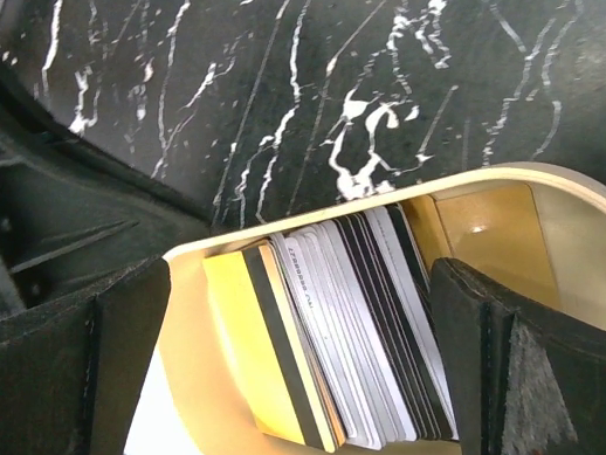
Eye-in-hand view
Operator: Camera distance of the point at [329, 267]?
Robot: Around 6.2 in.
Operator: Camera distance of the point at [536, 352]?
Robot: Around 3.1 in.
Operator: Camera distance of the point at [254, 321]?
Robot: Around 7.0 in.
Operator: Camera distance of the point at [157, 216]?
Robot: Around 7.7 in.
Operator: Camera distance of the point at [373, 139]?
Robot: Around 6.9 in.
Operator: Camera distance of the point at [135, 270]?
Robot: Around 5.2 in.
